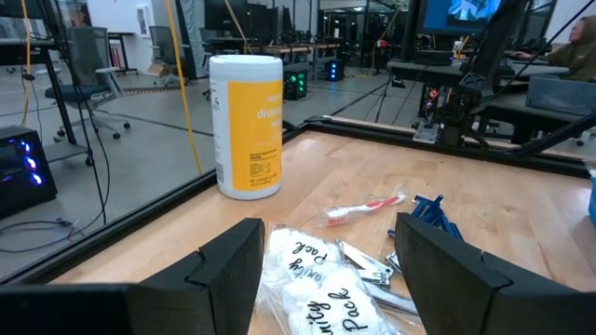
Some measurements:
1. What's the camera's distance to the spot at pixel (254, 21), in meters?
Along the camera's viewing axis, the spot at pixel (254, 21) is 4.25 metres out.
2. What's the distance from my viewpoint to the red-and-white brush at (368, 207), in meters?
From where the picture was taken, the red-and-white brush at (368, 207) is about 0.48 metres away.
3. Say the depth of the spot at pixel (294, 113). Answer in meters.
From the viewpoint of this photo, the spot at pixel (294, 113) is 3.34 metres away.
